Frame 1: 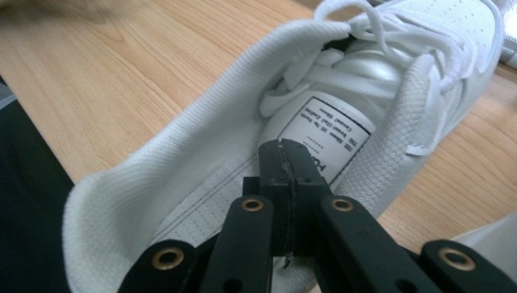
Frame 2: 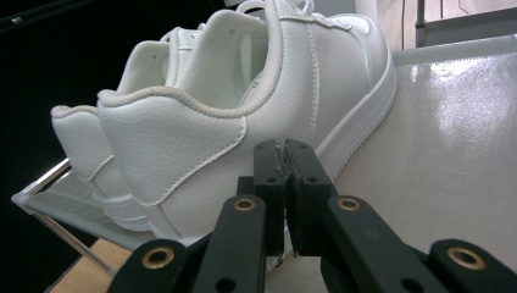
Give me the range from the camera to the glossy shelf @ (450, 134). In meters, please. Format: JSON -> {"result_m": 0.172}
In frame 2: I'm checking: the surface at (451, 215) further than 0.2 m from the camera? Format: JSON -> {"result": false}
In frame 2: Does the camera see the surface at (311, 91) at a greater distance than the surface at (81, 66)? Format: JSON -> {"result": false}
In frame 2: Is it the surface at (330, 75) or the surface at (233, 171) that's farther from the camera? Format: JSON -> {"result": "surface at (330, 75)"}
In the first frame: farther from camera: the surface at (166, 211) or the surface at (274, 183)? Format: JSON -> {"result": "surface at (166, 211)"}
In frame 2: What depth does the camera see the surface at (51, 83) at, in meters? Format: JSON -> {"result_m": 0.975}
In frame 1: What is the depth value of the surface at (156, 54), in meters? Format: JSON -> {"result_m": 0.239}
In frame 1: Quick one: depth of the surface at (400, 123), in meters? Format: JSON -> {"result_m": 0.089}
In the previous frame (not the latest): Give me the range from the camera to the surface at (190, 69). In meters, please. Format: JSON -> {"result_m": 0.229}
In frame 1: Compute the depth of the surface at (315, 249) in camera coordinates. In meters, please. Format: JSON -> {"result_m": 0.077}
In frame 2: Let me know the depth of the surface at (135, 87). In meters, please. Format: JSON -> {"result_m": 0.214}
